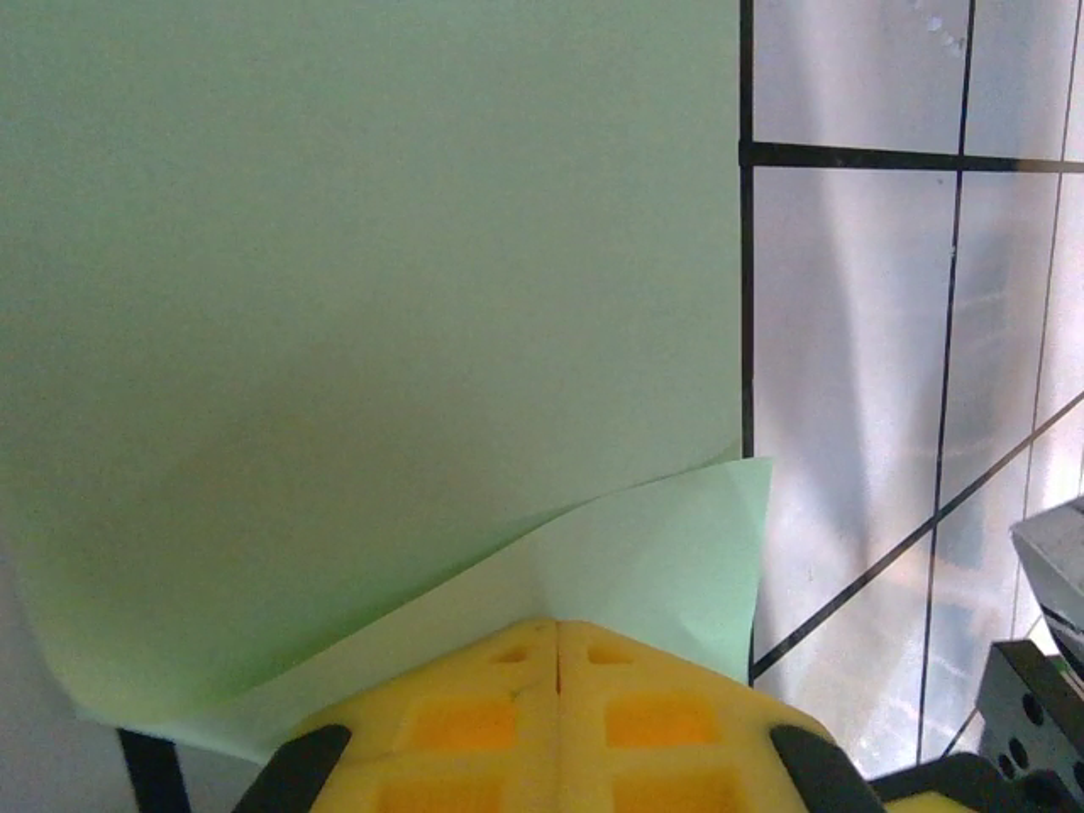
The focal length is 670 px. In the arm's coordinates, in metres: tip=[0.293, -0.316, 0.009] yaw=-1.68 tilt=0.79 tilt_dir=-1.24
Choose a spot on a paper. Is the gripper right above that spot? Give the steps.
Paper: pixel (656, 563)
Spot straight below the gripper: (540, 649)
Error right in the picture ≈ 0.024 m
Error up in the picture ≈ 0.007 m
Picture right, in the arm's axes = (cos(yaw), sin(yaw)) = (cos(-1.68), sin(-1.68)) = (-0.109, -0.994)
Picture up, in the arm's axes = (-sin(yaw), cos(yaw)) = (0.994, -0.109)
Move = error right * picture right + error up * picture up = 0.024 * (-0.109, -0.994) + 0.007 * (0.994, -0.109) = (0.004, -0.025) m
New position = tip + move = (0.293, -0.316) + (0.004, -0.025) = (0.297, -0.341) m
Length of the move = sqrt(0.004^2 + (-0.025)^2) = 0.025 m
Lined up (within 0.02 m)? 0.025 >= 0.02, so no
